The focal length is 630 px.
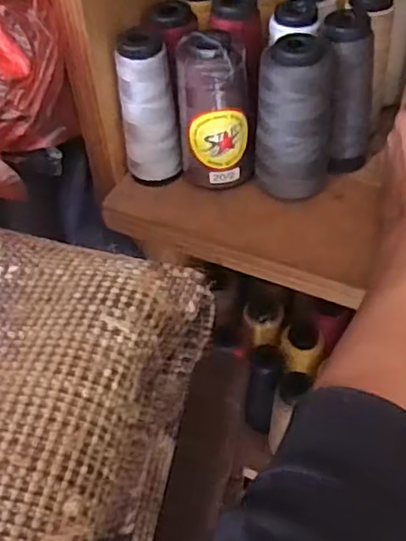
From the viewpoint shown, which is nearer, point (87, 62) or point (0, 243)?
point (0, 243)

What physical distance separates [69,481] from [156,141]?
0.972 feet

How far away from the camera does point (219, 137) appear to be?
427 millimetres

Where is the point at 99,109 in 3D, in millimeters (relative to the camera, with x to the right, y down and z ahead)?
(-72, -112, 435)

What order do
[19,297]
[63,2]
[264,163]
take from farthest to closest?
[264,163] → [63,2] → [19,297]

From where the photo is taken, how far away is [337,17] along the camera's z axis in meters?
0.412

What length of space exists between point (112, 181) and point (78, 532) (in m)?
0.310

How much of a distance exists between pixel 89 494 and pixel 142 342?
0.052 metres

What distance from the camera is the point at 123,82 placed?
1.371ft

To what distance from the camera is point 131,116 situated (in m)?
0.436

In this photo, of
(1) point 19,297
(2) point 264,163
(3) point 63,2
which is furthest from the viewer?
(2) point 264,163

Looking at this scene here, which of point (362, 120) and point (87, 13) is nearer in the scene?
point (87, 13)

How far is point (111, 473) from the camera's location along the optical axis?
0.214m

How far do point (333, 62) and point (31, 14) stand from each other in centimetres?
18.8

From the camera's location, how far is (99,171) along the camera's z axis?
0.475 metres

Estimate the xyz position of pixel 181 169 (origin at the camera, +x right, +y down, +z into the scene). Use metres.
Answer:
(-0.016, -0.076, 0.470)

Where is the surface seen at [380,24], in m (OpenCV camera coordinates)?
(0.124, -0.172, 0.430)

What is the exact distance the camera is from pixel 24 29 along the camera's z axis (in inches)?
14.75

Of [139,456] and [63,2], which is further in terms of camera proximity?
[63,2]

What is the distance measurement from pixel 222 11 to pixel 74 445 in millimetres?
321

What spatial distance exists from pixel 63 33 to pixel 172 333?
0.242 metres

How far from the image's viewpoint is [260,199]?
0.446m

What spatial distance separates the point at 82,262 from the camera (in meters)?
0.251
